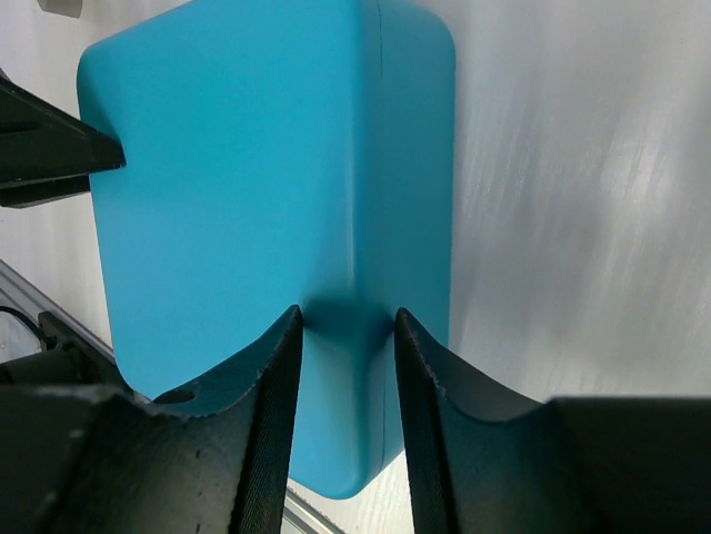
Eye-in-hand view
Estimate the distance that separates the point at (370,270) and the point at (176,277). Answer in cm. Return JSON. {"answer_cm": 10.3}
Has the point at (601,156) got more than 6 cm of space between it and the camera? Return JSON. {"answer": true}
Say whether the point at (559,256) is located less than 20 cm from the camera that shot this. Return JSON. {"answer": true}
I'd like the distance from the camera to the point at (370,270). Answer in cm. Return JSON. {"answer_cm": 13.4}
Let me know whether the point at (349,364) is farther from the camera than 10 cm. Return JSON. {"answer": true}
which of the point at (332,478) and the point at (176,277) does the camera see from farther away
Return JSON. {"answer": "point at (176,277)"}
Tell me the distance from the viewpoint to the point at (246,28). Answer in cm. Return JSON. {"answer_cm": 14.1}
